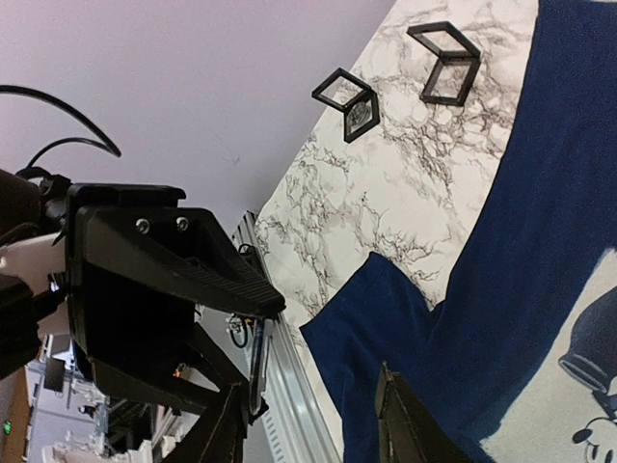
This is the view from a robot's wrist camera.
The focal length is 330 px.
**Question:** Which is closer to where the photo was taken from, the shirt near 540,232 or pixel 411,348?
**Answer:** The shirt near 540,232 sits closer.

